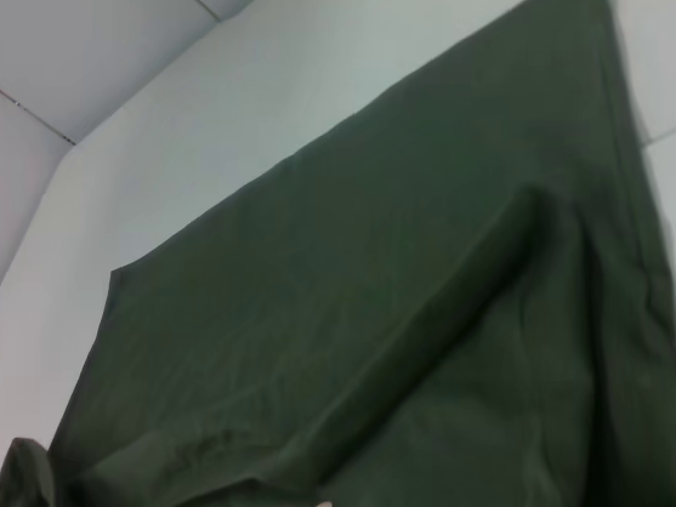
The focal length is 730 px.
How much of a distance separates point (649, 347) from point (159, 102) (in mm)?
843

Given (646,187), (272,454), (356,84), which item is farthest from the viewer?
(356,84)

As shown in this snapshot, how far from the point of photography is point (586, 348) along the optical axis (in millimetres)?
310

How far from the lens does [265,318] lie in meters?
0.514

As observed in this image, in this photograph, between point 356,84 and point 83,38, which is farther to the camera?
point 83,38

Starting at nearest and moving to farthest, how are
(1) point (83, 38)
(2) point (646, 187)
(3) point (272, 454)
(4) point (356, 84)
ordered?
(2) point (646, 187), (3) point (272, 454), (4) point (356, 84), (1) point (83, 38)

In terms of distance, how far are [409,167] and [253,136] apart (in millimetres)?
264

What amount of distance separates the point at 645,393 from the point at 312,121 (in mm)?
415

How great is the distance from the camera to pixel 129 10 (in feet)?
3.315

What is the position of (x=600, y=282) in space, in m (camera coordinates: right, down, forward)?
(0.117, 0.013, 0.326)

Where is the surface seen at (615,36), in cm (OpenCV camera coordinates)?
(15.8, -12.3, 41.7)

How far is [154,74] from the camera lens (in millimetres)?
1092

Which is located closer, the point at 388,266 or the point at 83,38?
the point at 388,266

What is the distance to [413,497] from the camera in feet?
1.099

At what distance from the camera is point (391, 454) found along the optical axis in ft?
1.179

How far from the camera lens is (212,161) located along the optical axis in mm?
749

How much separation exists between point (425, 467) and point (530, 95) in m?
0.230

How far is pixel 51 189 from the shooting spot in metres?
1.158

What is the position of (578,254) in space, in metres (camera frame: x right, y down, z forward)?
(0.113, 0.000, 0.342)

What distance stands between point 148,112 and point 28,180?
0.933 ft

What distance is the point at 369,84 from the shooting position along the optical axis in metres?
0.597

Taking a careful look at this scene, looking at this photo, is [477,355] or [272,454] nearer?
[477,355]

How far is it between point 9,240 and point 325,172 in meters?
0.736
